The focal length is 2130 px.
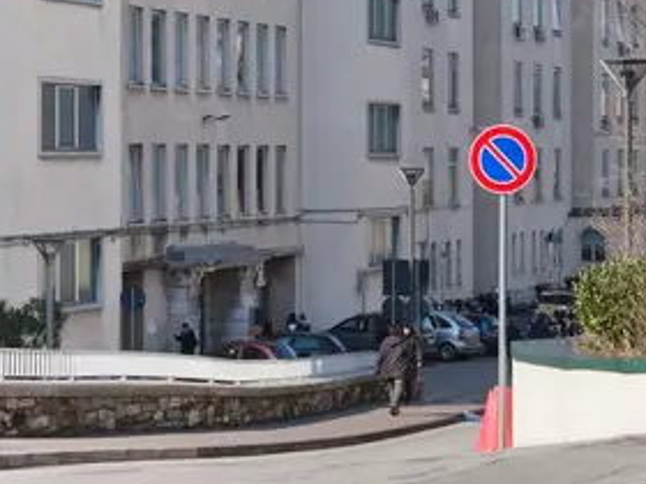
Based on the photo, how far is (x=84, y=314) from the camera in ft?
144

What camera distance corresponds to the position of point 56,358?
34.9 m

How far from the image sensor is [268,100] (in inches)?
2125

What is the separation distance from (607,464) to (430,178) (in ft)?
159

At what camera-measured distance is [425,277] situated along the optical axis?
54.9 meters

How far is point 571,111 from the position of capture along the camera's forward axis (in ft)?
254

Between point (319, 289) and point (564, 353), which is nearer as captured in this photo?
point (564, 353)

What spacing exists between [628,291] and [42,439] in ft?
53.5

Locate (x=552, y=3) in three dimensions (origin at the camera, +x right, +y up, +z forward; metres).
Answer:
(8.10, 8.42, 74.61)

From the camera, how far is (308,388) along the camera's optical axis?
40217mm

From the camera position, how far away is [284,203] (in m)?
55.3

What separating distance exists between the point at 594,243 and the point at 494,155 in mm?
57430

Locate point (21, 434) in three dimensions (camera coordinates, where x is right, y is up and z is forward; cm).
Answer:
(-479, -306, 3415)

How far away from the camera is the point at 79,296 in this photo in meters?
43.9

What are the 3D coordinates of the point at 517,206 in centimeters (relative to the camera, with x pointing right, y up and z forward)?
(660, 121, 7180)

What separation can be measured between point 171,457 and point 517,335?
89.2 feet

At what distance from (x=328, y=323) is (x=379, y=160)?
4842 mm

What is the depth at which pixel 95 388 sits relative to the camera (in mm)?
35100

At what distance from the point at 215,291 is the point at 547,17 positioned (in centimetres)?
2533
